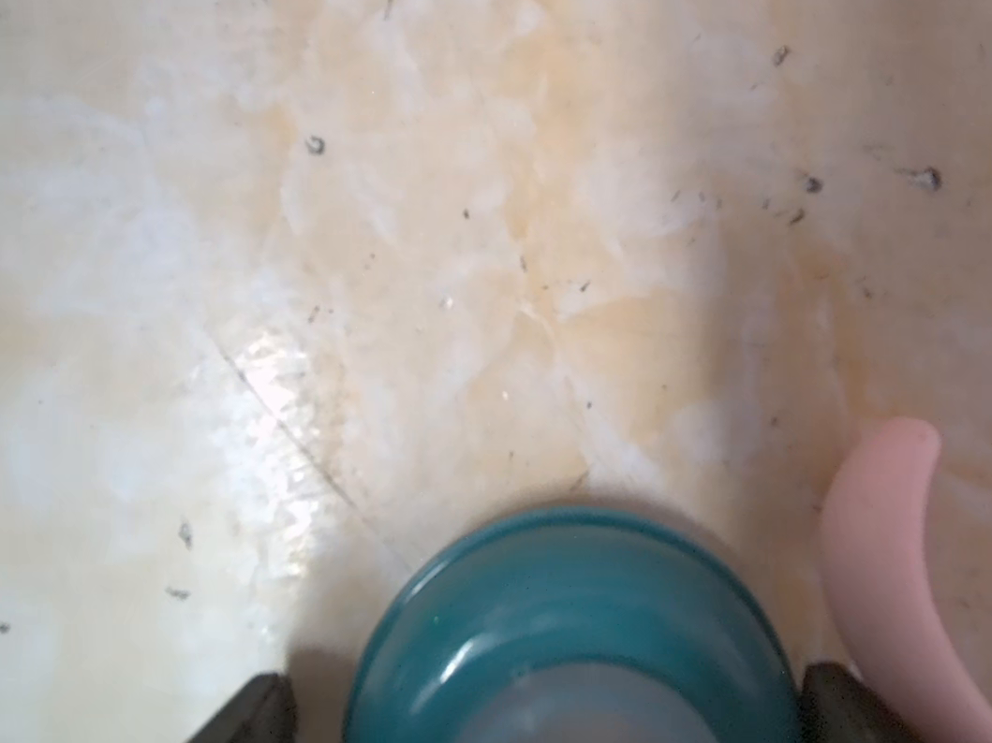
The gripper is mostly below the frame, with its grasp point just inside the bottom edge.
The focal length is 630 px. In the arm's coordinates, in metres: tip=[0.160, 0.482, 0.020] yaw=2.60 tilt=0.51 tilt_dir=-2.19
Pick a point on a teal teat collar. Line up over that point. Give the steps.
Teal teat collar: at (566, 584)
Going straight down, the gripper lands at: (542, 726)
Gap right in the image ≈ 0.002 m
Gap up in the image ≈ 0.023 m
Image right, in the arm's axes = (cos(yaw), sin(yaw)) = (cos(2.60), sin(2.60)) = (-0.857, 0.516)
Image up, in the arm's axes = (-sin(yaw), cos(yaw)) = (-0.516, -0.857)
Move = gap right × image right + gap up × image up = 0.002 × (-0.857, 0.516) + 0.023 × (-0.516, -0.857) = (-0.014, -0.019) m
New position = tip + move = (0.160, 0.482) + (-0.014, -0.019) = (0.146, 0.463) m
Distance to move = √((-0.014)² + (-0.019)²) = 0.024 m
Lined up already (within 0.02 m)? 0.024 ≥ 0.02, so no
